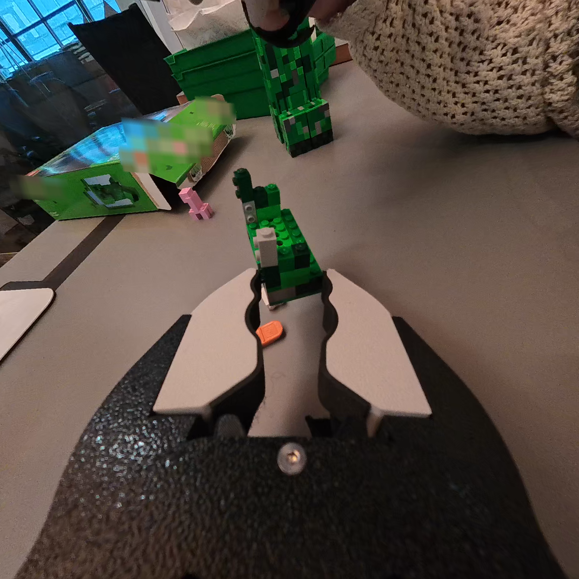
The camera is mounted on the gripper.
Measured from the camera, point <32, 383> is 221mm away.
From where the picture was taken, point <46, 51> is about 3163mm away.
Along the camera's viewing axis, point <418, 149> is 290mm out.
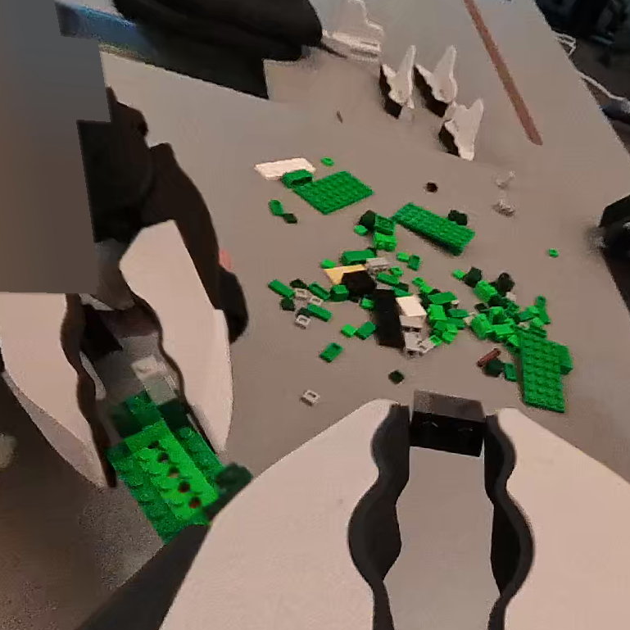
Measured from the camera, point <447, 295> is 500mm away.
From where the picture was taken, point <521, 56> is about 1091mm away.
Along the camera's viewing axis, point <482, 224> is 612mm out.
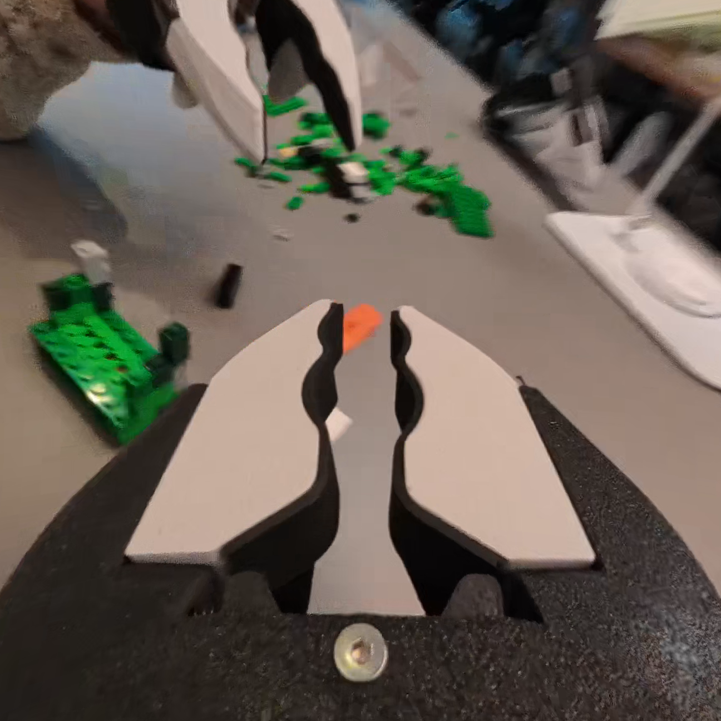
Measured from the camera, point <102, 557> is 64mm away.
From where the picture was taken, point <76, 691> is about 48mm away.
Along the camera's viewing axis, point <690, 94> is 1650mm out.
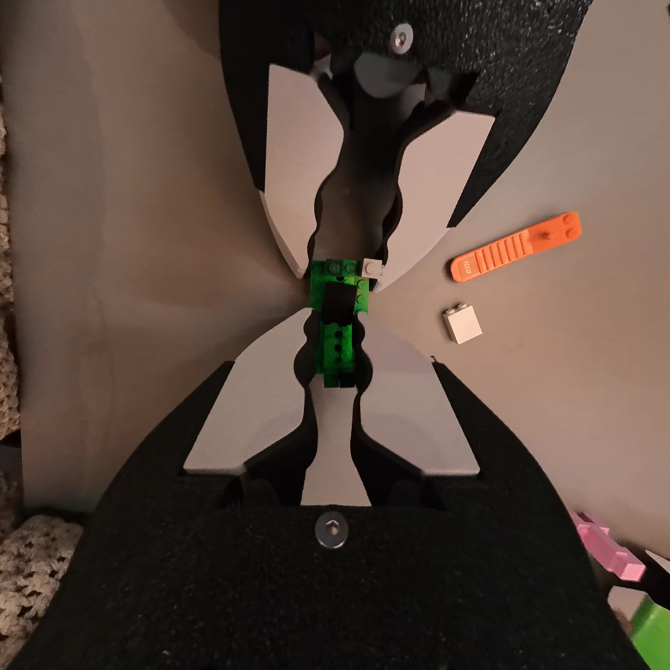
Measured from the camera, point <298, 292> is 169mm away.
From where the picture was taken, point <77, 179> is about 149mm away.
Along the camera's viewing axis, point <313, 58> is 89mm out.
